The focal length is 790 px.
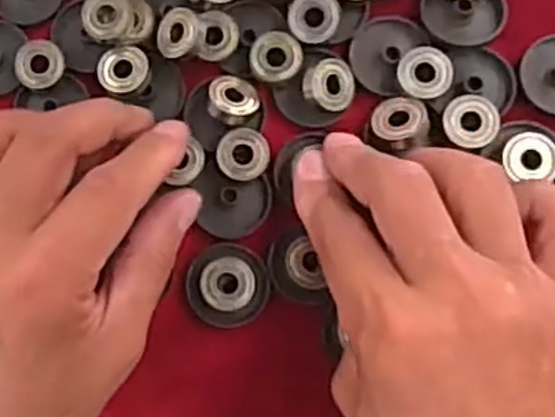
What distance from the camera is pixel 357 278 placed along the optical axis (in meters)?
0.272

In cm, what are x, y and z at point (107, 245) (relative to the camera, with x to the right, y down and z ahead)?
(-5.5, 1.2, 25.2)

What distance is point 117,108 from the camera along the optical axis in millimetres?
283

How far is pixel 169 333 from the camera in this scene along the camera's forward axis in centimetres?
32.3

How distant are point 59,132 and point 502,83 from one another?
184 mm

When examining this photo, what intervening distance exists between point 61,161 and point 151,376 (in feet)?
0.349

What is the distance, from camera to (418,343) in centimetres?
25.8

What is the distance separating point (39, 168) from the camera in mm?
252

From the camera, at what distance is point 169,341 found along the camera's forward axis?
32.2 cm

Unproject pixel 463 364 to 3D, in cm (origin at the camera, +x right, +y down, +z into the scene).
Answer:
(5.7, 4.8, 26.1)

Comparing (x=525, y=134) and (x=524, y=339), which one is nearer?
(x=524, y=339)

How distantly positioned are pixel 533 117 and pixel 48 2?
209mm

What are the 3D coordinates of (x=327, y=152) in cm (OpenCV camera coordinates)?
(1.9, -2.2, 32.1)

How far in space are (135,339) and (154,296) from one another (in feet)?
0.057

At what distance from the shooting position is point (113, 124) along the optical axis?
280mm

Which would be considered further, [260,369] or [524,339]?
[260,369]

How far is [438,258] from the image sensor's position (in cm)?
26.9

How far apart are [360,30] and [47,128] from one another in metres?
0.145

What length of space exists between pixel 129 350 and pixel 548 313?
13.9 cm

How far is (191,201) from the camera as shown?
11.53 inches
